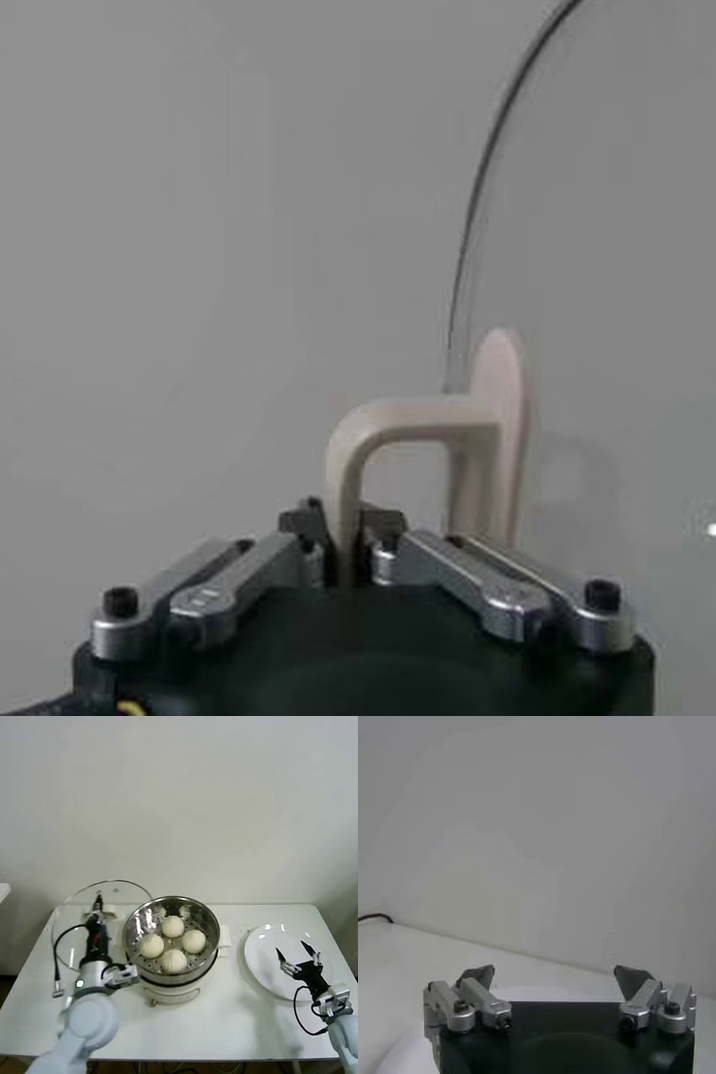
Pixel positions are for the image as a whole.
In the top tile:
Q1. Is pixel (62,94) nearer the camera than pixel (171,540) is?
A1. yes

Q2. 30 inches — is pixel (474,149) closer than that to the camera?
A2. yes

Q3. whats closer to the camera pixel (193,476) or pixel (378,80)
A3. pixel (378,80)

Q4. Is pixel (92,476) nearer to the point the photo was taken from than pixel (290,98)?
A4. no

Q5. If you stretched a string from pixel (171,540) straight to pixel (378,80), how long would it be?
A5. approximately 15.8 inches

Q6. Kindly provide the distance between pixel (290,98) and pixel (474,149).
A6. approximately 5.2 inches

